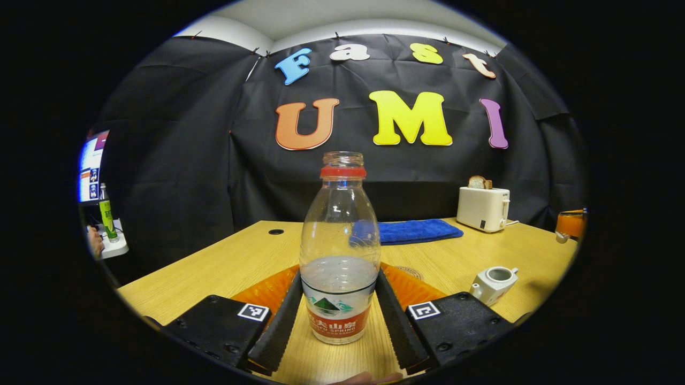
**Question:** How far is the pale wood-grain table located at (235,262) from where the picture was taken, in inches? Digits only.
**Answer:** 12.1

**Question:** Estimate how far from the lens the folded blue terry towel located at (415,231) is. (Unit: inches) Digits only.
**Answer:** 18.6

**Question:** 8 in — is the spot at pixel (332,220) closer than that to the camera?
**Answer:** yes

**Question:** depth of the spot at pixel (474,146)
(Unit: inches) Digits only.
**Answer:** 22.1

